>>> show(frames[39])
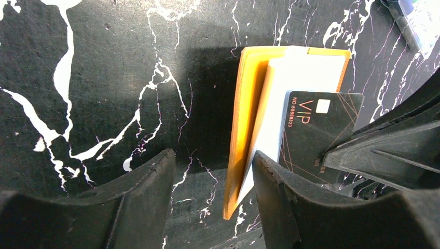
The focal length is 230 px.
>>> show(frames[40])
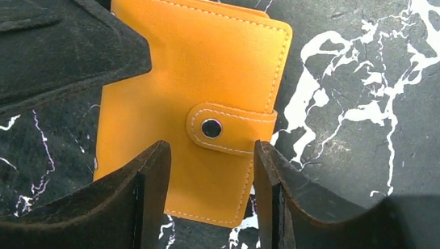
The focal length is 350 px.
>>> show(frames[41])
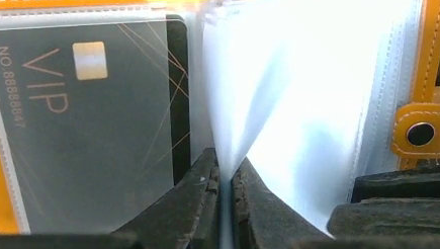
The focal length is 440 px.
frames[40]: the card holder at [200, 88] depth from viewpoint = 15.5 centimetres
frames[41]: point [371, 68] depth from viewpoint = 14.0 centimetres
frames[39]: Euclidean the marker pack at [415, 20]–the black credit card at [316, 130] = 16.8 centimetres
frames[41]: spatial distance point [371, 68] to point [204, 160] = 6.1 centimetres
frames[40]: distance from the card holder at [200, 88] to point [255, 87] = 2.5 centimetres
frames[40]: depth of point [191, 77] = 15.4 centimetres
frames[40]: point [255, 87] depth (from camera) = 15.3 centimetres
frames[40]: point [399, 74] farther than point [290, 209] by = 8.3 centimetres
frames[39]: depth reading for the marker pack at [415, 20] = 22.2 centimetres
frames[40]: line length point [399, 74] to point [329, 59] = 3.3 centimetres
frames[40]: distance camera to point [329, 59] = 15.9 centimetres
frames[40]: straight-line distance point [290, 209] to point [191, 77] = 9.2 centimetres
